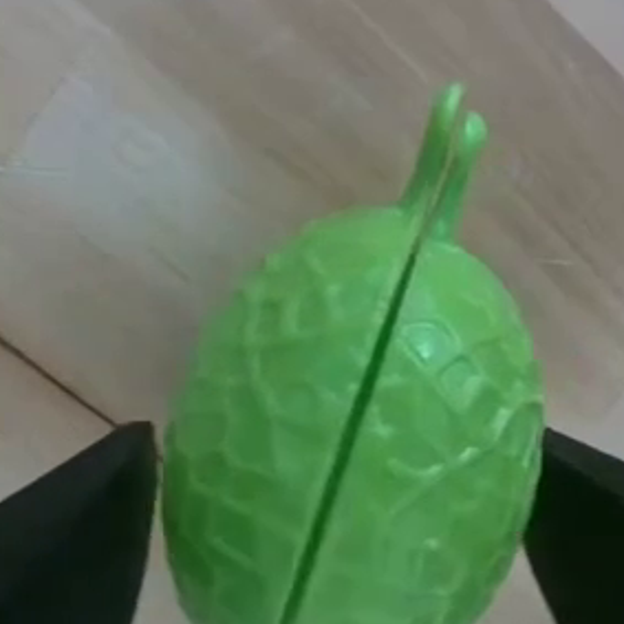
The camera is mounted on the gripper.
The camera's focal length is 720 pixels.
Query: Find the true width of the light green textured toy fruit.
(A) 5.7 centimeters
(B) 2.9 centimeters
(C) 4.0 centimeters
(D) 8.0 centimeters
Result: (A) 5.7 centimeters
